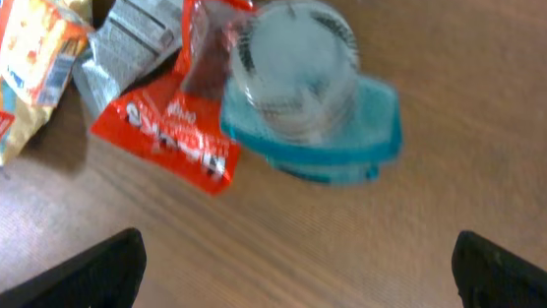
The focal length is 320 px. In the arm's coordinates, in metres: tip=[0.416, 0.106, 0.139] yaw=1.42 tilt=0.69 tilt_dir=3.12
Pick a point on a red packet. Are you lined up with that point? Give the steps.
Red packet: at (172, 131)
Going straight down, the gripper lands at: (318, 226)
Gap right in the picture ≈ -0.098 m
Gap up in the picture ≈ 0.063 m
Picture right, in the arm's axes = (cos(yaw), sin(yaw)) = (cos(1.42), sin(1.42)) = (0.150, 0.989)
Picture up, in the arm's axes = (-sin(yaw), cos(yaw)) = (-0.989, 0.150)
Move = gap right * picture right + gap up * picture up = -0.098 * (0.150, 0.989) + 0.063 * (-0.989, 0.150) = (-0.077, -0.087) m
New position = tip + move = (0.416, 0.106) + (-0.077, -0.087) = (0.339, 0.019) m
Distance to move = sqrt((-0.077)^2 + (-0.087)^2) = 0.116 m
Lined up (within 0.02 m)? 0.116 >= 0.02, so no
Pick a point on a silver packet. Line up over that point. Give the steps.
Silver packet: at (133, 37)
Going straight down, the gripper lands at: (318, 226)
Gap right in the picture ≈ -0.146 m
Gap up in the picture ≈ 0.145 m
Picture right, in the arm's axes = (cos(yaw), sin(yaw)) = (cos(1.42), sin(1.42)) = (0.150, 0.989)
Picture up, in the arm's axes = (-sin(yaw), cos(yaw)) = (-0.989, 0.150)
Move = gap right * picture right + gap up * picture up = -0.146 * (0.150, 0.989) + 0.145 * (-0.989, 0.150) = (-0.165, -0.123) m
New position = tip + move = (0.416, 0.106) + (-0.165, -0.123) = (0.251, -0.017) m
Distance to move = sqrt((-0.165)^2 + (-0.123)^2) = 0.206 m
Lined up already (within 0.02 m)? 0.206 >= 0.02, so no
